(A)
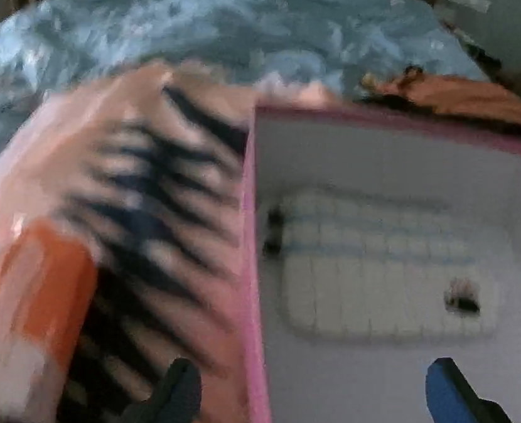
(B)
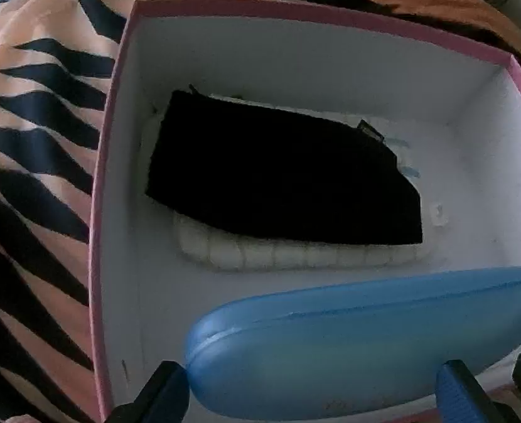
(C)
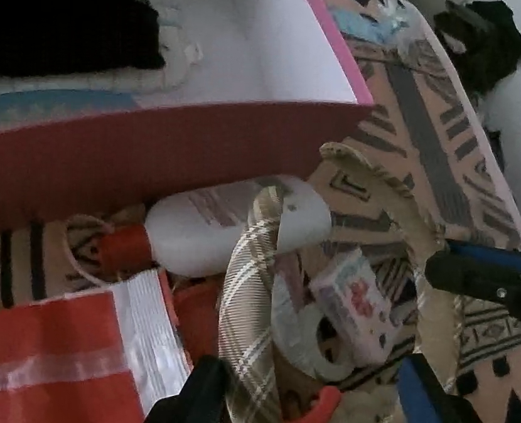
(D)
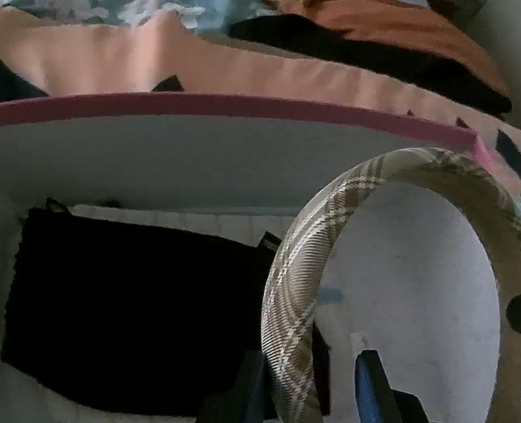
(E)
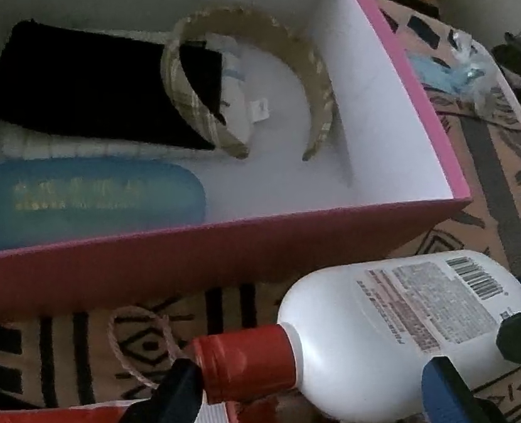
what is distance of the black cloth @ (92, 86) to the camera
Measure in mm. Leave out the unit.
227
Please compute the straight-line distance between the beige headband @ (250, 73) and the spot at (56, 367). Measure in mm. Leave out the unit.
247
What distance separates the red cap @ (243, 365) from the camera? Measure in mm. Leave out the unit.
104
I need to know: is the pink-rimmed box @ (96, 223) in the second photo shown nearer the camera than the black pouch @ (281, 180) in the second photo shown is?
Yes.
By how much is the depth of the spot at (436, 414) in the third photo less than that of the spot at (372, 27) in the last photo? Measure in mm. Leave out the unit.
156
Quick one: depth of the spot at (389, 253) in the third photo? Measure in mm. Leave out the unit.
295
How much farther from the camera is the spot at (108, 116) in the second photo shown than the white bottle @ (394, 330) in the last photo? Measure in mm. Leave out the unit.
46
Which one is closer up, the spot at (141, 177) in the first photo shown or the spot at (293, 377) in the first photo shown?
spot at (293, 377) in the first photo shown
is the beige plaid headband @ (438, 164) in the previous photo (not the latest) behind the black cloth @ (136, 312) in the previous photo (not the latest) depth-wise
No.
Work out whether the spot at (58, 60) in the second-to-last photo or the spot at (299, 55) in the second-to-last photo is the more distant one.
spot at (299, 55) in the second-to-last photo
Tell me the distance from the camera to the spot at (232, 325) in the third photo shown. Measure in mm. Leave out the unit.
113
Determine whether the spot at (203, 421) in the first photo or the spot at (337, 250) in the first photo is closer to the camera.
spot at (203, 421) in the first photo
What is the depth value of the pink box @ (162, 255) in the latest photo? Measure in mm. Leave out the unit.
154
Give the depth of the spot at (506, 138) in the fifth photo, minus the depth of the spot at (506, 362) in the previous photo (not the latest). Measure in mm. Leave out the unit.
252
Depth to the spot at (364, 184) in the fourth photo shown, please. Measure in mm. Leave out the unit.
113
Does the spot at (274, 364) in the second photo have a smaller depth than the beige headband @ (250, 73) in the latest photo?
Yes.
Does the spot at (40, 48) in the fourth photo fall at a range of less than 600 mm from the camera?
Yes.
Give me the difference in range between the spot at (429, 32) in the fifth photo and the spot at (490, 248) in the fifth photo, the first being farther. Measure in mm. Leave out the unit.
157
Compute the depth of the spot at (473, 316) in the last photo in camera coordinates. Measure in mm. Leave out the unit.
119
